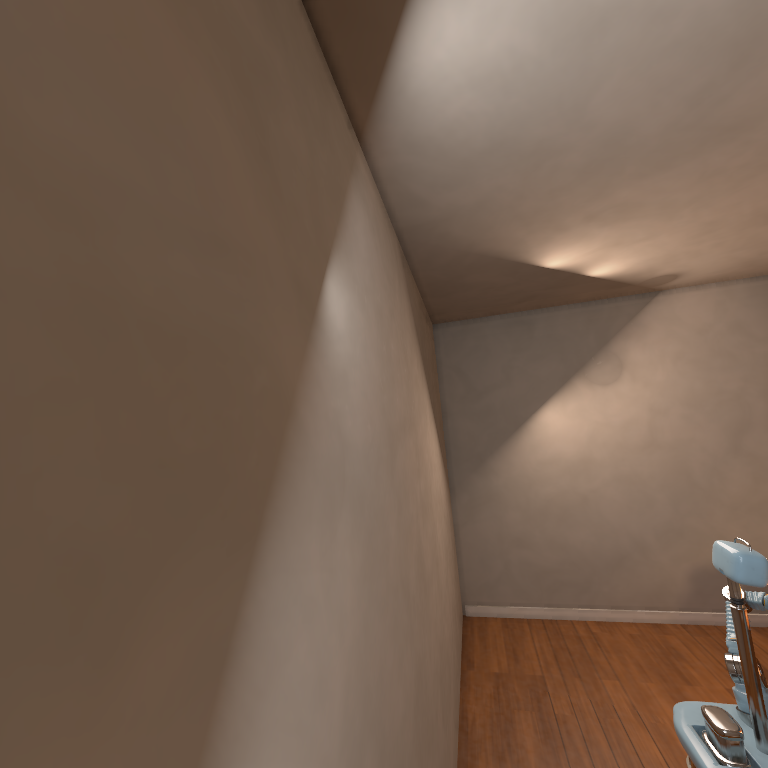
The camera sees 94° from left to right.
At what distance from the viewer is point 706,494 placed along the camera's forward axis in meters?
3.004

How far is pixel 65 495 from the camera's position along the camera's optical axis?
0.796ft

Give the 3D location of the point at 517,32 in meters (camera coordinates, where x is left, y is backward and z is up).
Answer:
(-0.354, -0.939, 0.933)

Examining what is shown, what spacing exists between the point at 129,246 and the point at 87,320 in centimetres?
8.4

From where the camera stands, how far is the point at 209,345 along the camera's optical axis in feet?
1.304

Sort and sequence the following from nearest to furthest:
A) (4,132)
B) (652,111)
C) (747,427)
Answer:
(4,132) < (652,111) < (747,427)

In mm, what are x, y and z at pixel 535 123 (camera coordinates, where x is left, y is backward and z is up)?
(-531, -1240, 913)

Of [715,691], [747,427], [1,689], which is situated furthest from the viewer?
[747,427]

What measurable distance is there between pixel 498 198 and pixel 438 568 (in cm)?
199.0

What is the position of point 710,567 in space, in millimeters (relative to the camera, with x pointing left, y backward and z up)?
(-2723, -2951, -1530)

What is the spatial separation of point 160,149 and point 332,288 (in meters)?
0.470

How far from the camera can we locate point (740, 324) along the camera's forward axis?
3060 mm

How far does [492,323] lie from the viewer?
11.663 ft

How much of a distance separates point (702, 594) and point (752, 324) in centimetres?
232.4

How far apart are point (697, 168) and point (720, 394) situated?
236.6 centimetres

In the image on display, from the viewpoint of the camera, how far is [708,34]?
0.987 metres

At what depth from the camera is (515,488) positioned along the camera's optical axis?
3.362 metres

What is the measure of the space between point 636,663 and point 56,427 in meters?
3.658

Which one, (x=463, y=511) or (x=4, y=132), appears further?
(x=463, y=511)

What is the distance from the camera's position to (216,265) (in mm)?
425

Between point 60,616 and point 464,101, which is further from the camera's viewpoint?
point 464,101

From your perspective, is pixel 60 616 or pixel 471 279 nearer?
pixel 60 616

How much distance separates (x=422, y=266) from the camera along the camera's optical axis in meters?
2.300
